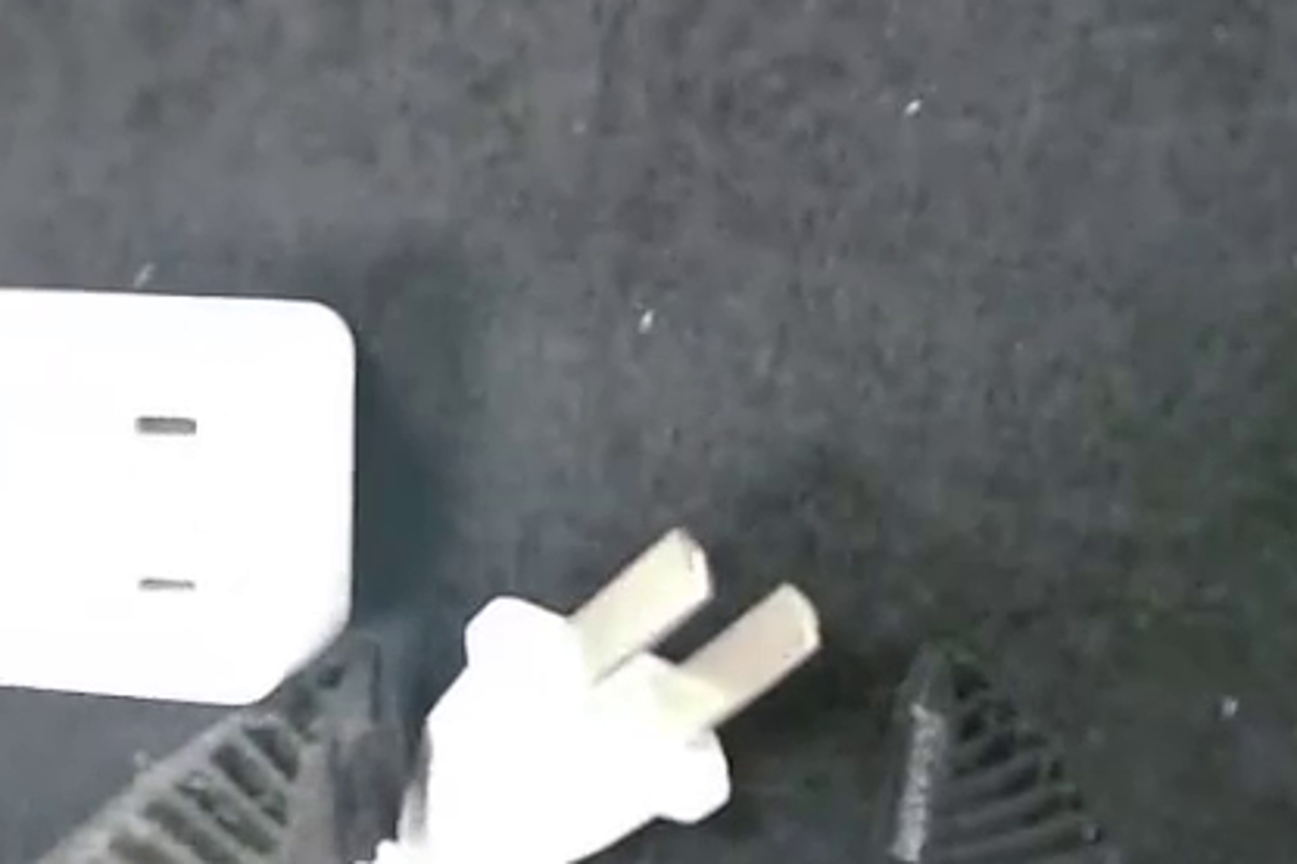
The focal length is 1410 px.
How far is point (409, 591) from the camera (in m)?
0.12
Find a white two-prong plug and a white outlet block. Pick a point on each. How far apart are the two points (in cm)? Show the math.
White two-prong plug: at (581, 728), depth ≈ 11.5 cm
White outlet block: at (17, 494), depth ≈ 10.4 cm
Offset in the image plane ≈ 4.6 cm
Depth offset = 11.5 - 10.4 = 1.1 cm
Distance = √(offset in the image plane² + depth offset²) = √(4.6² + 1.1²) = 4.7 cm
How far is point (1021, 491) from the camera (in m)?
0.11
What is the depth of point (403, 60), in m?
0.11
